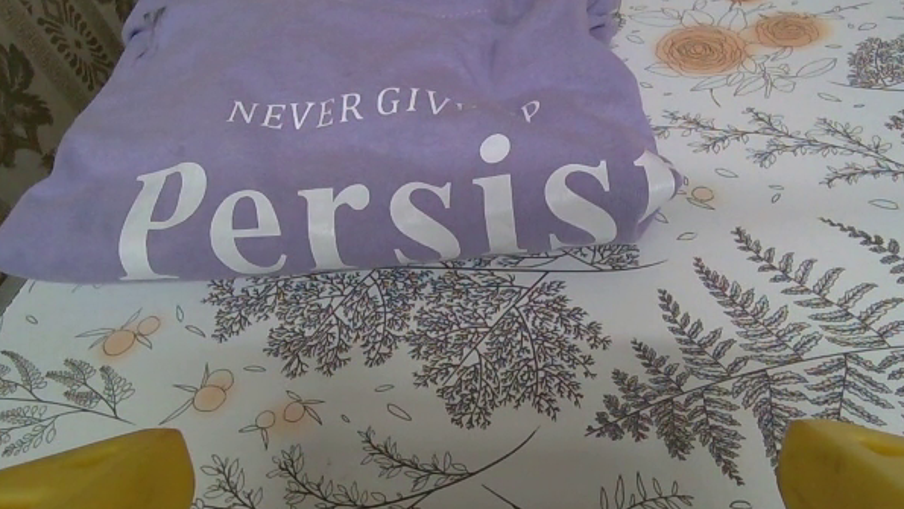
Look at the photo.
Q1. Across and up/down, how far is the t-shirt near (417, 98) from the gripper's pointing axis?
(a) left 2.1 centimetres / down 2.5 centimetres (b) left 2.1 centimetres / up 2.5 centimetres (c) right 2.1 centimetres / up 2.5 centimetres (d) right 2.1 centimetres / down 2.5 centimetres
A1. b

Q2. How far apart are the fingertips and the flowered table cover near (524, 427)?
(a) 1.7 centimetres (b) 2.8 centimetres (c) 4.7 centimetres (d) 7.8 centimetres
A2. d

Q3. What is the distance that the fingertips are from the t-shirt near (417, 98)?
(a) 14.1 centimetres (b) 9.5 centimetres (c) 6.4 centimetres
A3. a

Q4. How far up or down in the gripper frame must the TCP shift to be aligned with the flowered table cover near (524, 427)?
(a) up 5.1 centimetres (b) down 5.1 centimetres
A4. b

